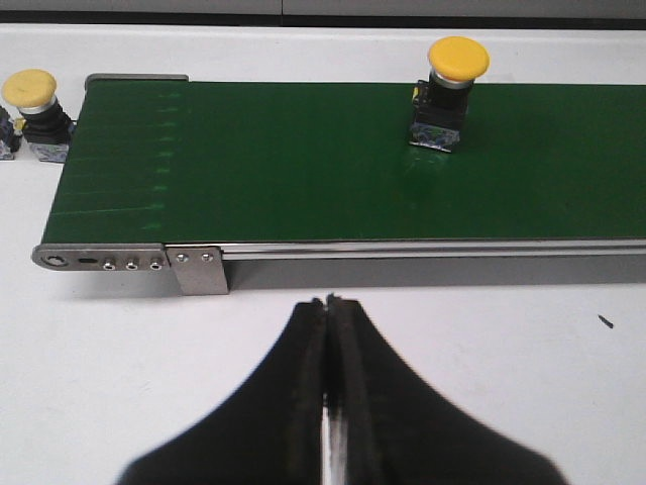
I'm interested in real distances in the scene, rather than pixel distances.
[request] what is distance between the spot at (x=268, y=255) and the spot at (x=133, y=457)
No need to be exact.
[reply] 15 centimeters
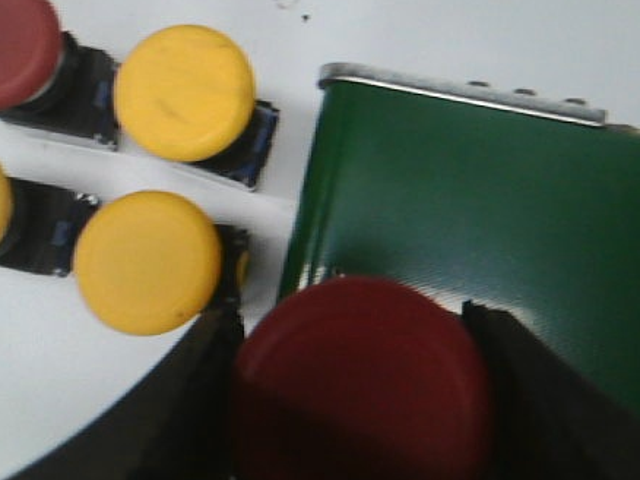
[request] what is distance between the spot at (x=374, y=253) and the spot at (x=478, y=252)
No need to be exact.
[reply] 3 centimeters
